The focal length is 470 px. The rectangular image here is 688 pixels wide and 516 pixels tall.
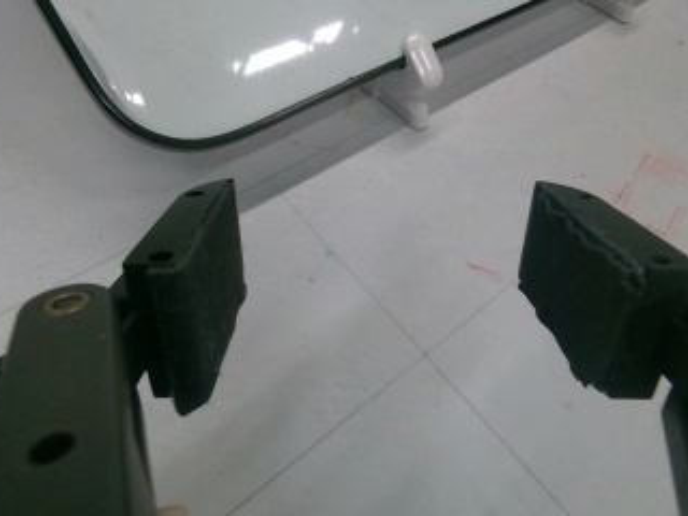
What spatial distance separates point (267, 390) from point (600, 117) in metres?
0.201

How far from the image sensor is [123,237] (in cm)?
16.3

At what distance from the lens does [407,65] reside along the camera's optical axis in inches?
7.33

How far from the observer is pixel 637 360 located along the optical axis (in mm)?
78

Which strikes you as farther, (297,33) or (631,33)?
(631,33)

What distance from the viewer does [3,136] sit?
0.186 metres

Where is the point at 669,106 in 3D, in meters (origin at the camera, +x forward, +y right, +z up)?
(0.232, 0.166, 0.077)

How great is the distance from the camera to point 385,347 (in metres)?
0.150

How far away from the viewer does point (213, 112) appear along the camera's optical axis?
153 millimetres

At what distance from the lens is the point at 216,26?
0.497ft

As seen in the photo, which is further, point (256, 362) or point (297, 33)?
point (297, 33)

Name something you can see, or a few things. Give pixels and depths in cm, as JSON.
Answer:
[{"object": "white stand peg", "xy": [420, 56], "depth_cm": 18.2}]

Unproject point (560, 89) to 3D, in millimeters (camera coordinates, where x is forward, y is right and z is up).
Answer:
(232, 109, 85)

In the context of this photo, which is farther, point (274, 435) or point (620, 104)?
point (620, 104)

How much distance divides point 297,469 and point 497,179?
137 mm

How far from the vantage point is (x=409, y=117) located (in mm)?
205

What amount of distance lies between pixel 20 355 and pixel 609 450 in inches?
6.01

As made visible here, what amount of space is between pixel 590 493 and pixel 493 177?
4.72 inches
